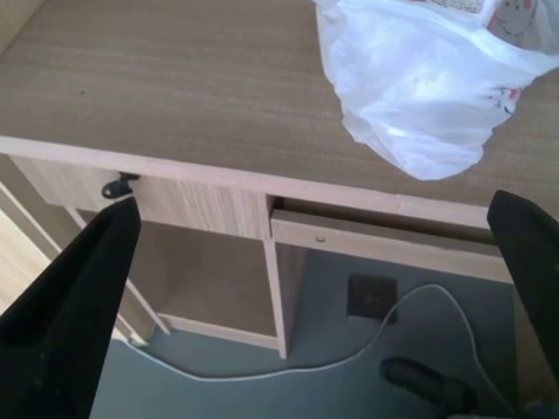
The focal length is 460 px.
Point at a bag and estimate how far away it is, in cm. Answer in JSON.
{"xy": [428, 73], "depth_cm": 33.4}
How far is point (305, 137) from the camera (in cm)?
42.7
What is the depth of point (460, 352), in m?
1.024
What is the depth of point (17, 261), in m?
0.697
